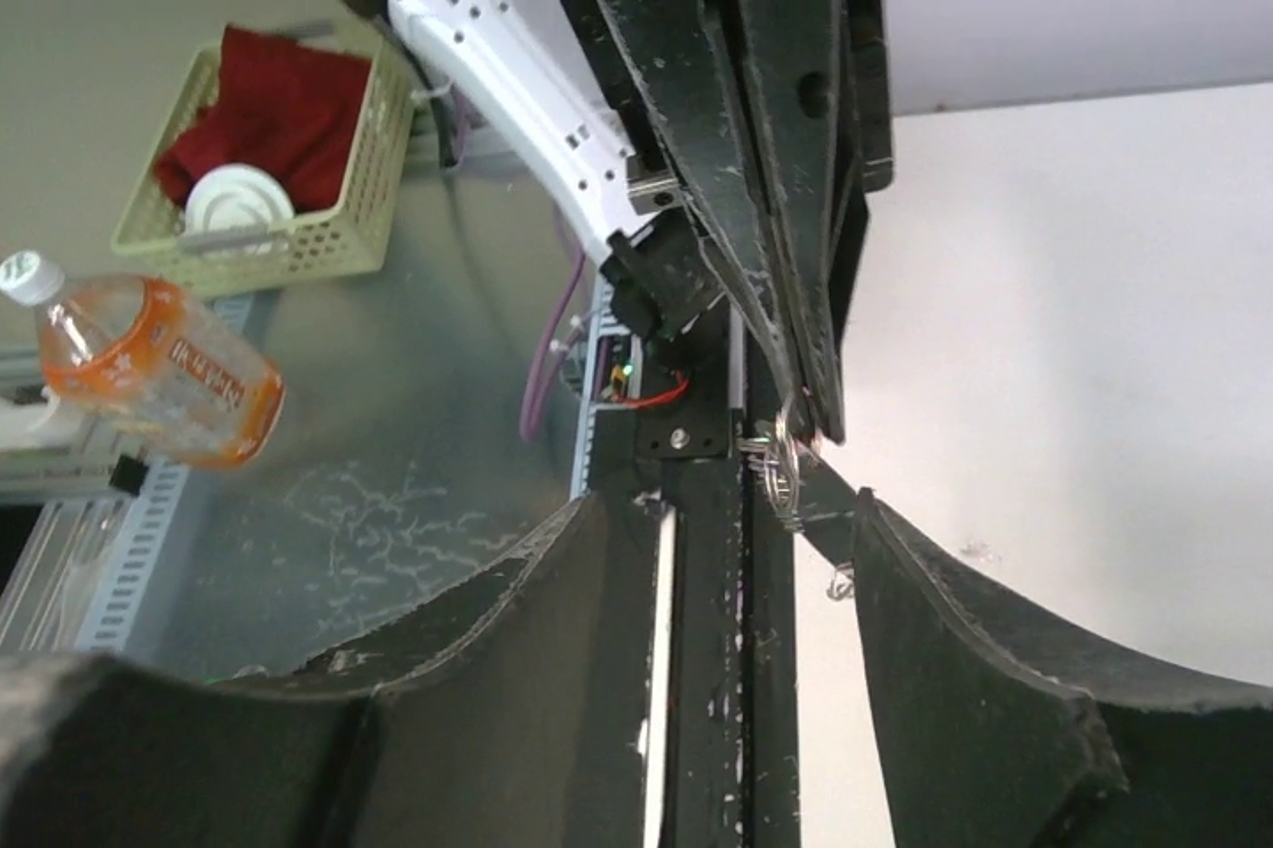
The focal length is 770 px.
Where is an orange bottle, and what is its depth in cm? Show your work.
Pixel: (147, 361)
Edges: (99, 412), (171, 284)
Size in pixels = sqrt((171 - 99)**2 + (412 - 284)**2) = 147 px
True size ~ 10.0 cm
Distance = focal length * true size / size in pixels = 770 * 10.0 / 147 = 52.4 cm
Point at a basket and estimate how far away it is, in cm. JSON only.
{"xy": [329, 242], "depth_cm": 66.0}
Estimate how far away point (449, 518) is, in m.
0.57
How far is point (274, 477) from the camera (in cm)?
61.2
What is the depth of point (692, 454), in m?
0.57
